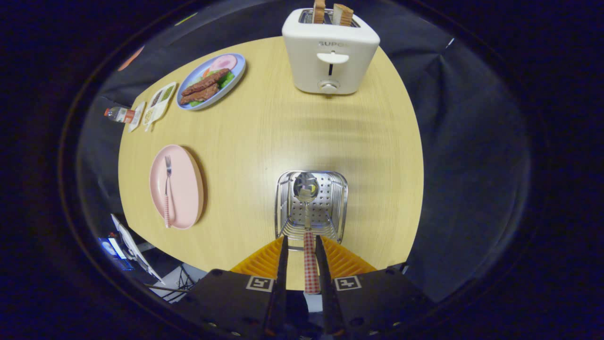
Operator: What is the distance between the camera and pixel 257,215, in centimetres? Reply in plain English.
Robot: It's about 25.5 centimeters away.
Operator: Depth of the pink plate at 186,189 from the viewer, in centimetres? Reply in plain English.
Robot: Looks like 25.5 centimeters.
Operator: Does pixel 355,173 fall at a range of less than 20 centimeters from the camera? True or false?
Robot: False
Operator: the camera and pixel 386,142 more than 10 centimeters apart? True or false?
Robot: True
